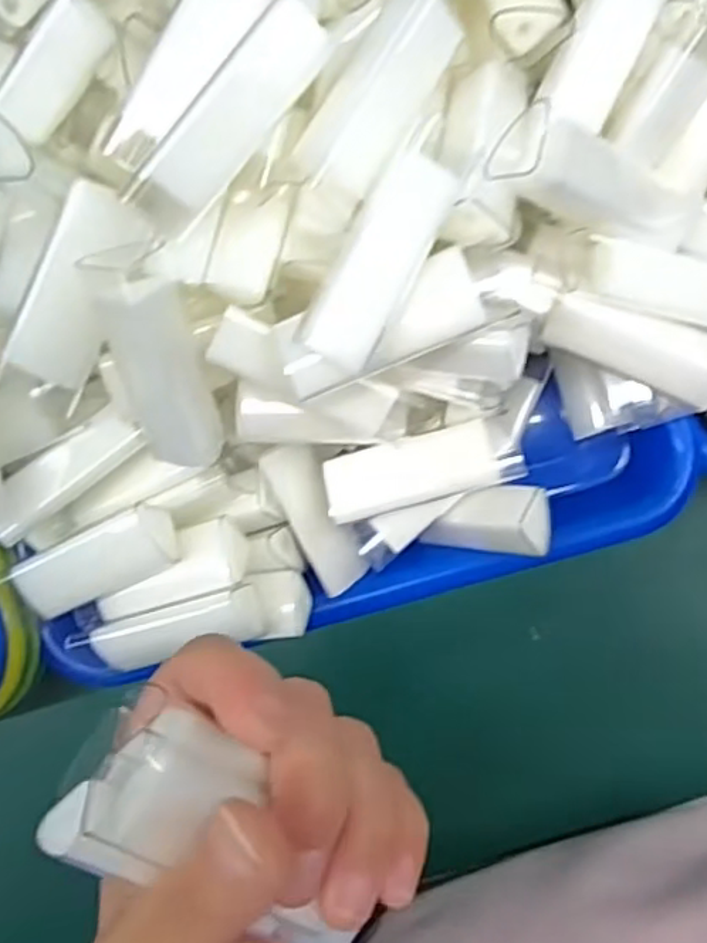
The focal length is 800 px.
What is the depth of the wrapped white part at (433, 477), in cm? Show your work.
Opposite edges: (326, 494), (517, 442)
Actual size: about 6.4 cm
Apparent size = sqrt((517 - 326)^2 + (494 - 442)^2) = 198 px
Distance from the camera = focal length * actual size / apparent size = 800 * 6.4 / 198 = 25.9 cm
